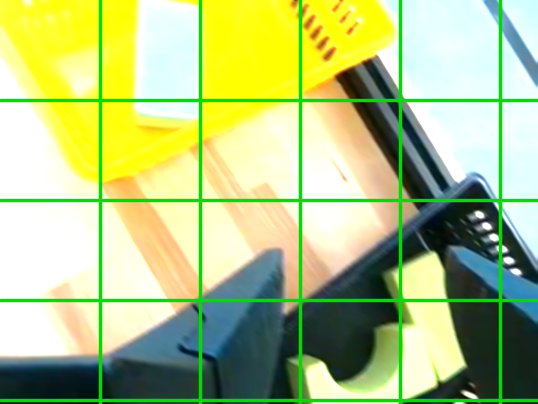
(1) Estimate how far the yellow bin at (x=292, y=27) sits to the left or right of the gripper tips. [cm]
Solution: 3.2 centimetres left
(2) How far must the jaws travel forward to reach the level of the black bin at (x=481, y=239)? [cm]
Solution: approx. 11.0 centimetres
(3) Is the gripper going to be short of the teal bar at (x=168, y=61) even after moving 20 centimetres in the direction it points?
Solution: no
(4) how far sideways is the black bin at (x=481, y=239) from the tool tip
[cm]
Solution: 6.9 centimetres right
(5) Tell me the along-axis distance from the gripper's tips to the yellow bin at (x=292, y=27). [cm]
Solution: approx. 17.6 centimetres
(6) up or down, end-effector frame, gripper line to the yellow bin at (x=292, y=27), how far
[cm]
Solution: 5.5 centimetres up
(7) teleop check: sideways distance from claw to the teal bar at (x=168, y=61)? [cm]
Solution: 8.6 centimetres left
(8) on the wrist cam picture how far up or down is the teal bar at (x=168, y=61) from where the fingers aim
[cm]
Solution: 4.0 centimetres up
